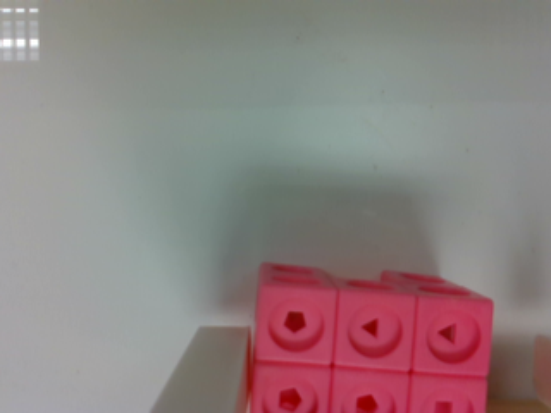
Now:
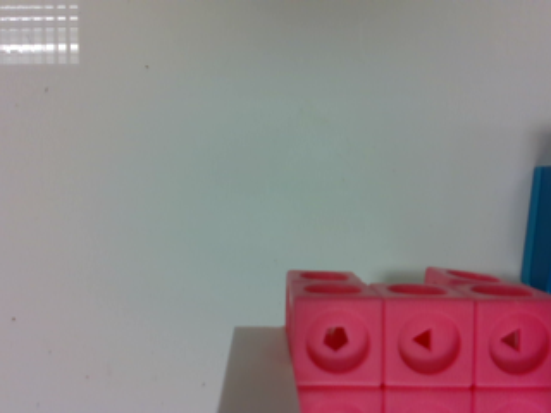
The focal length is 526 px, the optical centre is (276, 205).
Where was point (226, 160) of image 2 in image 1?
[156, 133]
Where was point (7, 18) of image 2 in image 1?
out of view
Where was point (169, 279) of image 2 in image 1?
[50, 361]
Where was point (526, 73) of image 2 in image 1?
out of view
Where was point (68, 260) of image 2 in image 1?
out of view
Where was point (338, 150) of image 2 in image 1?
[366, 111]
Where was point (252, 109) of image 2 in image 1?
[203, 35]
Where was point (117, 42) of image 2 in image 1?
out of view
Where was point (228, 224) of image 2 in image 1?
[161, 254]
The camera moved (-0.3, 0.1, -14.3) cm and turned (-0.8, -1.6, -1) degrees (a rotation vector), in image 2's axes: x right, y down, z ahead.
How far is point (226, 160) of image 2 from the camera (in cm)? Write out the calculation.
Same point in image 1: (156, 133)
Lens distortion: small
Without the rotation = (156, 133) rotated by (0.8, 1.6, 1) degrees = (172, 124)
Disparity in x = 172 - 226 = -54 px
Pixels from centre = 172 - 276 = -104 px
Depth = (focal length × move right - pixels from centre × move ahead) / disparity = (526 × (-0.3) - (-104) × (-14.3)) / (-54) = (-157.8 - 1487.2) / (-54) = -1645 / (-54) = 30.5 cm
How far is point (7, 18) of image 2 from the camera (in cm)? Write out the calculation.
Same point in image 1: out of view, so can't triangulate
Estimated depth ≈ 30.1 cm
